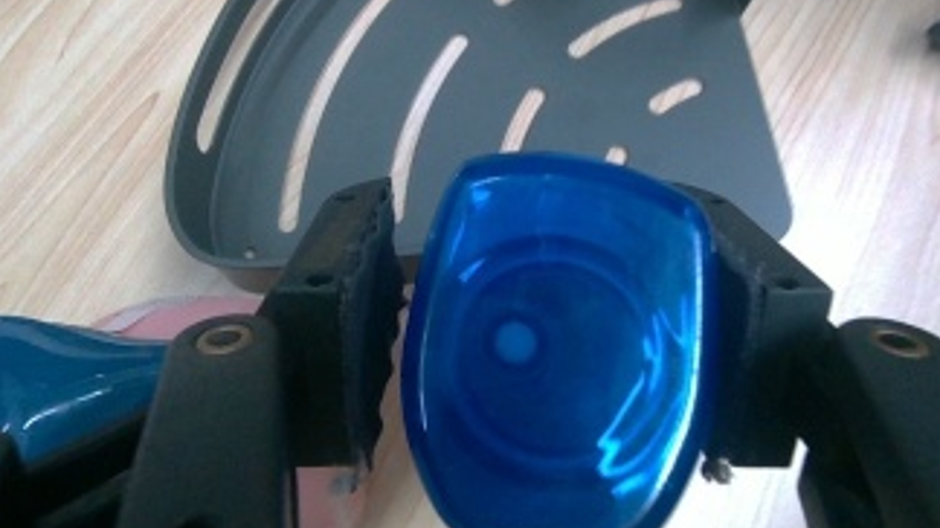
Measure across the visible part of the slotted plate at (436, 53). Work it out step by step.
True size ≈ 21.7 cm
Edge pixels: (193, 80), (747, 54)
Size in pixels = √((747 − 193)² + (80 − 54)²) = 555 px
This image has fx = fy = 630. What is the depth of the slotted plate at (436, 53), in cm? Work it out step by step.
Depth = focal length × true size / size in pixels = 630 × 21.7 / 555 = 24.6 cm
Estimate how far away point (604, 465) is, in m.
0.079
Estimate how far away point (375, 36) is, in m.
0.265
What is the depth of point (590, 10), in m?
0.269
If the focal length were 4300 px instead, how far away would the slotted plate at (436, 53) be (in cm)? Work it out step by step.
Depth = focal length × true size / size in pixels = 4300 × 21.7 / 555 = 168.1 cm
